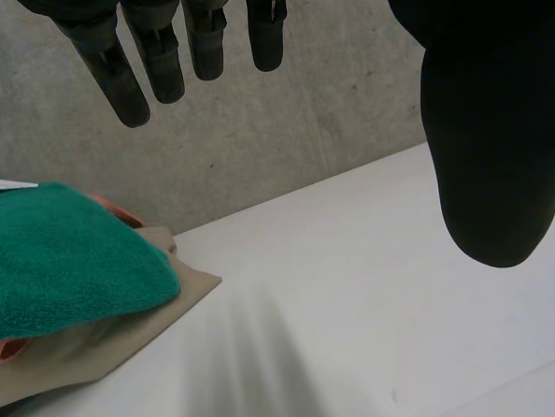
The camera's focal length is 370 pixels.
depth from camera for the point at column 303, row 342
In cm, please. Roughly 29.9 cm from the viewpoint.
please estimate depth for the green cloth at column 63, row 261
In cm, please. Roughly 30.2 cm.
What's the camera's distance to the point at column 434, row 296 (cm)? I'd say 30.3 cm.
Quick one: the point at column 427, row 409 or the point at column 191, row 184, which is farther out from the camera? The point at column 191, row 184 lies farther out.
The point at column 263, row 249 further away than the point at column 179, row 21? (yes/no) no
